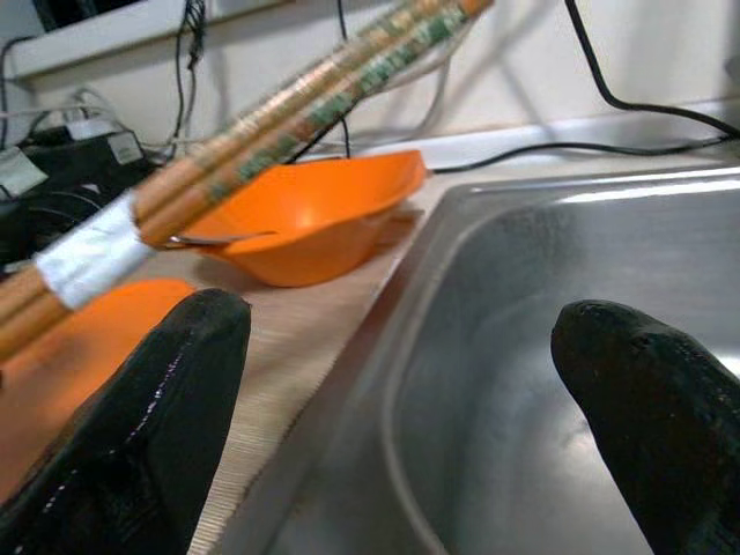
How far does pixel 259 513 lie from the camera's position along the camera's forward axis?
0.518 ft

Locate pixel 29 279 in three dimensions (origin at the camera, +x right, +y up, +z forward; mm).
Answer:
(-71, -2, 96)

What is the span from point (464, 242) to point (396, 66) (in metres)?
0.26

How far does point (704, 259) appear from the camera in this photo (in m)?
0.37

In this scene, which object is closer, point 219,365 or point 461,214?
point 219,365

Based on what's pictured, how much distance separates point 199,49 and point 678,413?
0.53m

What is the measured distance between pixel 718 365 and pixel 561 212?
33.7 centimetres

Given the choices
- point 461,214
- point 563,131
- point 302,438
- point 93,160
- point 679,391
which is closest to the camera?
point 679,391

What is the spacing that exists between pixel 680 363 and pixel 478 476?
0.30 m

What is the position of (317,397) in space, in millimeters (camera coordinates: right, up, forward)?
(-24, -57, 210)

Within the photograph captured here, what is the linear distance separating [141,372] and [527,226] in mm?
361

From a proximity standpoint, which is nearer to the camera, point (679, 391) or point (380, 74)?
point (679, 391)

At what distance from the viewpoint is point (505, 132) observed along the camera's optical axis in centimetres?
47.3

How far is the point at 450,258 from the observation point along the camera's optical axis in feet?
1.07

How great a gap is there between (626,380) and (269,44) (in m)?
0.54

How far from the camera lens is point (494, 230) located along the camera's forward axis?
37.2cm

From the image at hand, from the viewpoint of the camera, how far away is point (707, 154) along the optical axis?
1.278 feet

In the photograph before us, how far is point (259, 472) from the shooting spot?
0.581 feet

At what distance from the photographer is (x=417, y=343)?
0.25 metres

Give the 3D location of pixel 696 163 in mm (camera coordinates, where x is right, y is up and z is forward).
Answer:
(271, 90, 383)

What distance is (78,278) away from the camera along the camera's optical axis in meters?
0.10

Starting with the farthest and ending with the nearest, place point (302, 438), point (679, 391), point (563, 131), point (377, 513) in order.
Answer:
point (563, 131), point (302, 438), point (377, 513), point (679, 391)

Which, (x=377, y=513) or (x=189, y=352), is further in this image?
(x=377, y=513)
